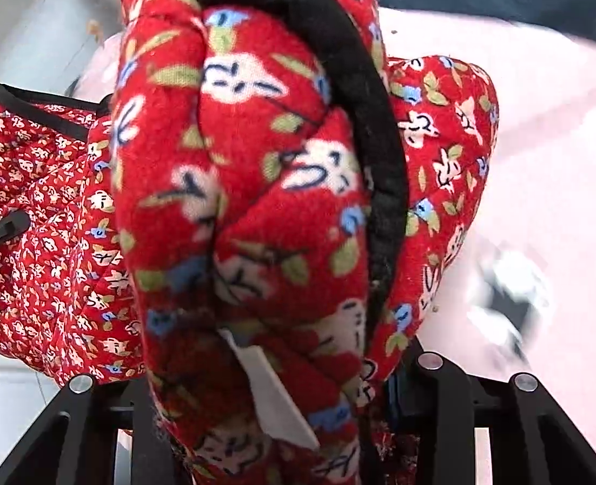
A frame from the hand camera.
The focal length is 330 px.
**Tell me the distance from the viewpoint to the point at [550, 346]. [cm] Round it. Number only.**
23

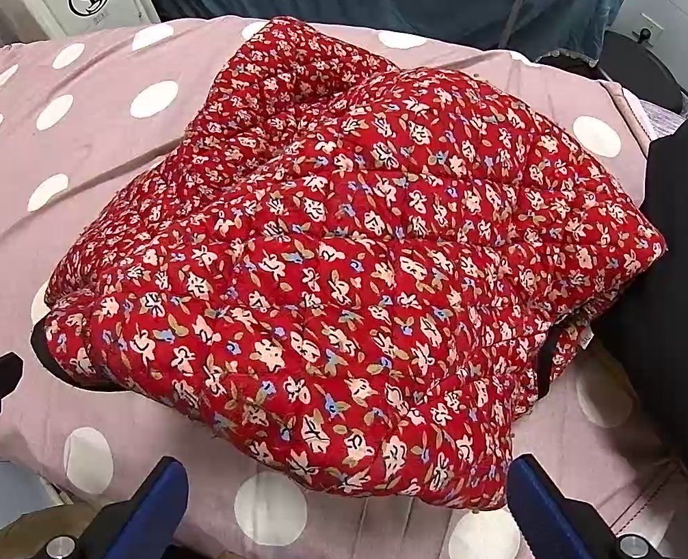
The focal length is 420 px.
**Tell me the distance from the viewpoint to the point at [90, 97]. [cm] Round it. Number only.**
53

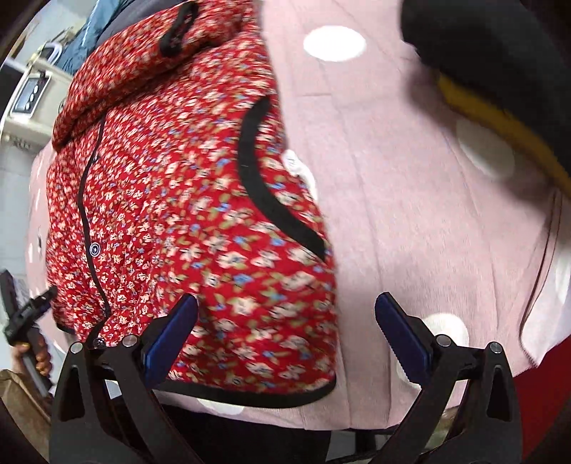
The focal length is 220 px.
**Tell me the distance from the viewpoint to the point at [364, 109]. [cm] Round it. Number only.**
18

